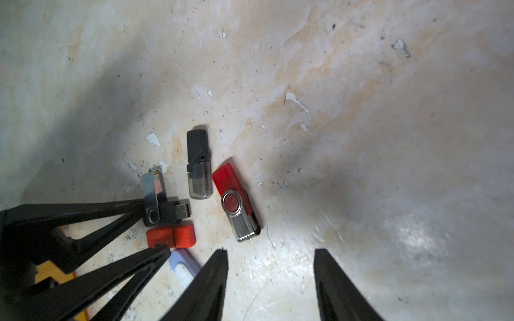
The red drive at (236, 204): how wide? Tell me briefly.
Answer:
In reality, the red drive at (236, 204) is 2.1 centimeters wide.
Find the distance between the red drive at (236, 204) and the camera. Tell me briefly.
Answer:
In this image, the depth of the red drive at (236, 204) is roughly 13.3 centimeters.
